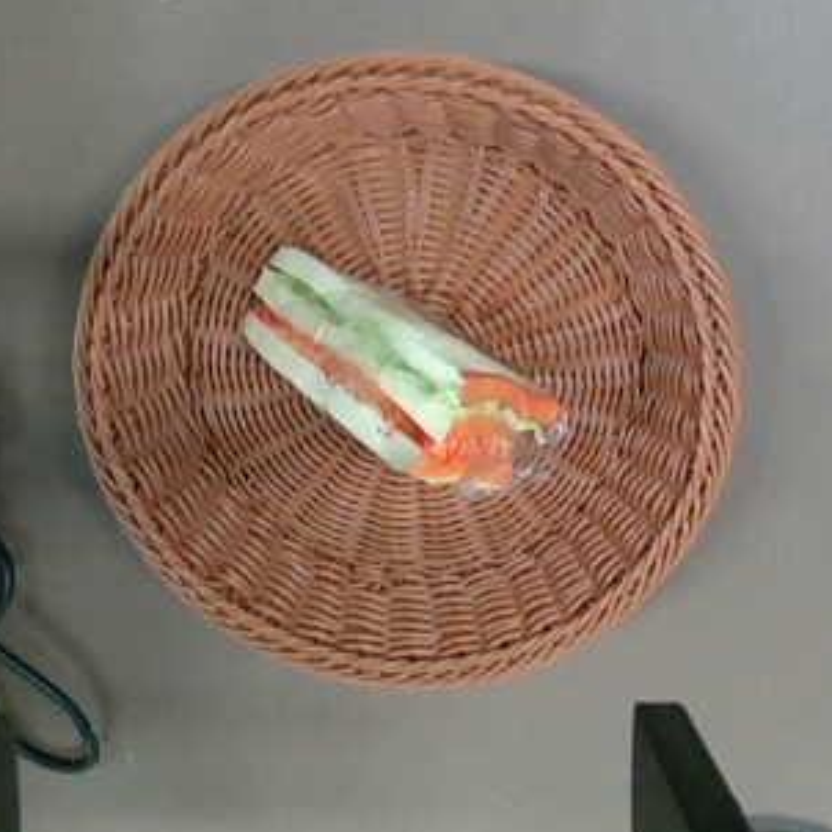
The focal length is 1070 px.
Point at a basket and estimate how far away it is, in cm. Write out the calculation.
Position in the image: (453, 183)
Endpoints: (75, 369), (736, 369)
Apparent span = 736 - 75 = 661 px
Real span ≈ 29.4 cm
Distance = focal length × real span / apparent span = 1070 × 29.4 / 661 = 47.6 cm
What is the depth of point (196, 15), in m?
0.492
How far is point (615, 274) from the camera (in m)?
0.501
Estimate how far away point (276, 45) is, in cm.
49.4
